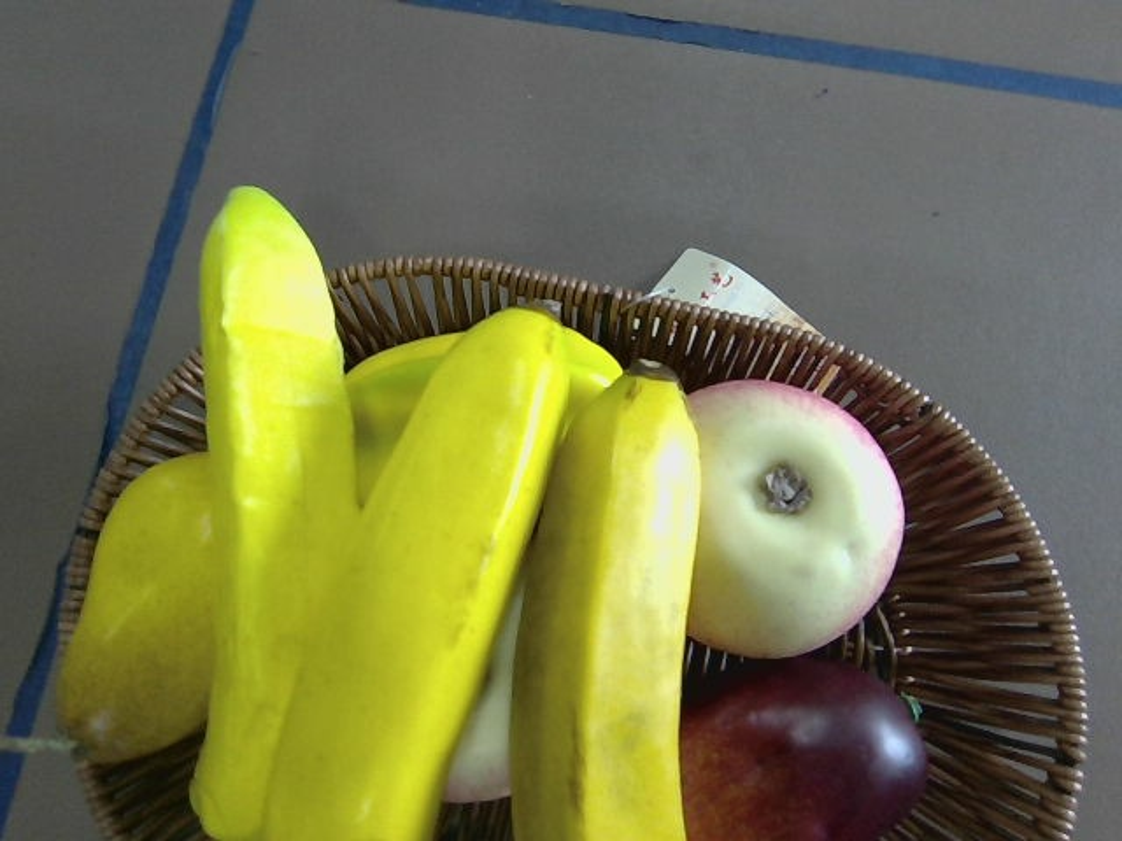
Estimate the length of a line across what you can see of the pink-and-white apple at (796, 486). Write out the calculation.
Physical size ~ 7.3 cm
Endpoints: (795, 654), (797, 388)
Size in pixels = sqrt((797 - 795)**2 + (654 - 388)**2) = 266 px
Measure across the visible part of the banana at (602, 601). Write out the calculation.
Physical size ~ 3.8 cm
Endpoints: (525, 599), (686, 605)
Size in pixels = sqrt((686 - 525)**2 + (605 - 599)**2) = 161 px
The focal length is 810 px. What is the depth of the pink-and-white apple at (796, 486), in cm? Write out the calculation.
Depth = focal length * physical size / size in pixels = 810 * 7.3 / 266 = 22.2 cm
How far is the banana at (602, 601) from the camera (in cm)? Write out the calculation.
Depth = focal length * physical size / size in pixels = 810 * 3.8 / 161 = 19.1 cm
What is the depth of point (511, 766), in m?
0.19
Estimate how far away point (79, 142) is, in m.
0.34
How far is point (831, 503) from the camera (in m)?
0.21
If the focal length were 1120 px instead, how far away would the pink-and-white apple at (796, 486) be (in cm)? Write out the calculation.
Depth = focal length * physical size / size in pixels = 1120 * 7.3 / 266 = 30.7 cm
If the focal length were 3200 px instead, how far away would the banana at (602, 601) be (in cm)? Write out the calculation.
Depth = focal length * physical size / size in pixels = 3200 * 3.8 / 161 = 75.5 cm
